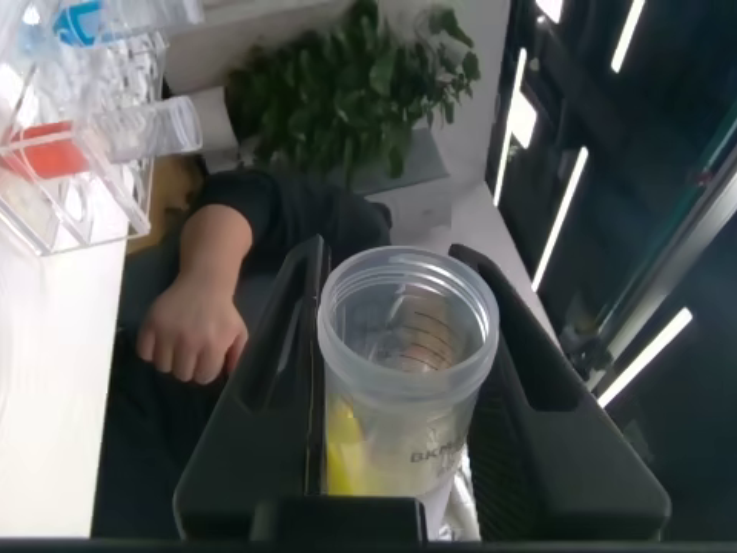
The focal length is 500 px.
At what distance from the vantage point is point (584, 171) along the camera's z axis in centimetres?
493.7

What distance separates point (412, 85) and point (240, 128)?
105.3 cm

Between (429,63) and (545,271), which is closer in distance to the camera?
(429,63)

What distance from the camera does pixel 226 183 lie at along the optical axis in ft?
2.301

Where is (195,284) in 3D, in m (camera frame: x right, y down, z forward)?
(-0.191, 0.009, 0.544)

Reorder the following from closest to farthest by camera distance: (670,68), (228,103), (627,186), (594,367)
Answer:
(228,103) < (670,68) < (627,186) < (594,367)

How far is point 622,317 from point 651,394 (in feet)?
2.990

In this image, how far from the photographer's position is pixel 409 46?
298.5 centimetres

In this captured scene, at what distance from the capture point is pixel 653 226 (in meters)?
4.245

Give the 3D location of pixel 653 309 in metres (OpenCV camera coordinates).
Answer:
(2.279, 0.266, 4.065)

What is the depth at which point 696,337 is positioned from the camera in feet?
13.006

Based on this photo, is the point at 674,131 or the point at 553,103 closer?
the point at 674,131

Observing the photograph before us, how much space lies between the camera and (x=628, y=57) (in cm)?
411.9

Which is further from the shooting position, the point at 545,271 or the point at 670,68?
the point at 545,271

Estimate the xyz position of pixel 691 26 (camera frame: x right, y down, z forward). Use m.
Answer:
(2.225, -1.720, 3.513)

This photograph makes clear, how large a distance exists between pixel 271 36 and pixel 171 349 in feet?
8.947

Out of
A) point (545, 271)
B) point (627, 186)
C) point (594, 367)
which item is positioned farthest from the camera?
point (545, 271)

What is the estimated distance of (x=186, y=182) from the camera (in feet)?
9.691

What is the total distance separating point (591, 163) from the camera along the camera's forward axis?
4.833m

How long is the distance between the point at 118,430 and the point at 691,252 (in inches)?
153.92

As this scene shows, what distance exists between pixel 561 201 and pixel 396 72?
311.6cm

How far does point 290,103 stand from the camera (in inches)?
109.20

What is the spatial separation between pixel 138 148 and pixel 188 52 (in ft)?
9.570
